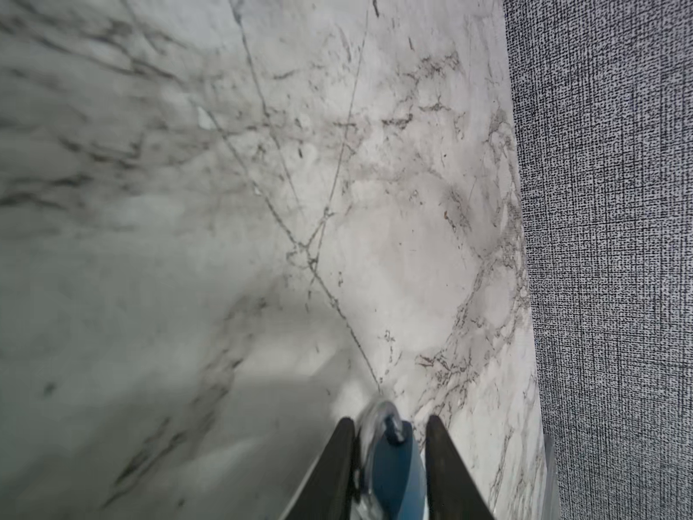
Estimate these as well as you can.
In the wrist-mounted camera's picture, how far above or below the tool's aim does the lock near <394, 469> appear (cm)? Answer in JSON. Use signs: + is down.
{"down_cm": 0.1}
